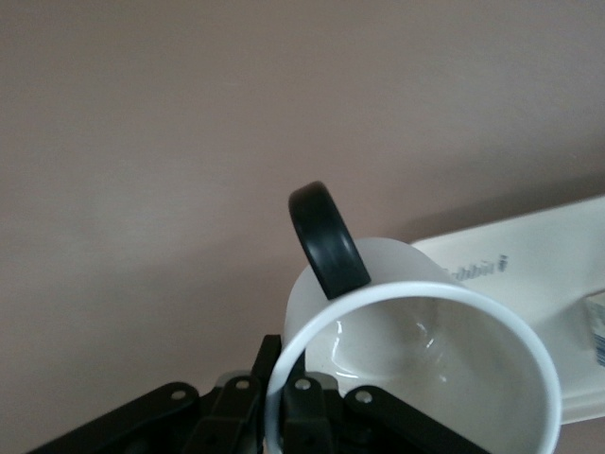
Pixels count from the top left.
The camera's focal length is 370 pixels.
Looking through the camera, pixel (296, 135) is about 36 cm away.
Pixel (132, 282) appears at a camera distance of 38 cm.
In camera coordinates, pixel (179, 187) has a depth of 37 cm.
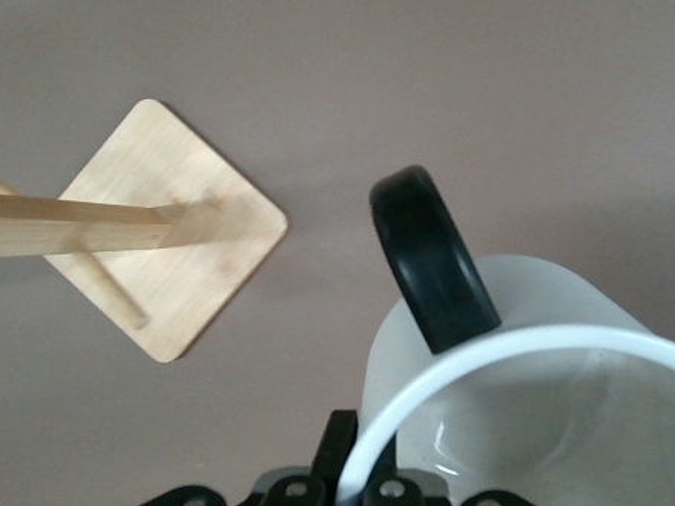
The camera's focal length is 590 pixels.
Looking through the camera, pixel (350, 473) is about 12 cm away.
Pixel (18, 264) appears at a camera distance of 52 cm.
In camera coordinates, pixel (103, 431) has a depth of 52 cm.
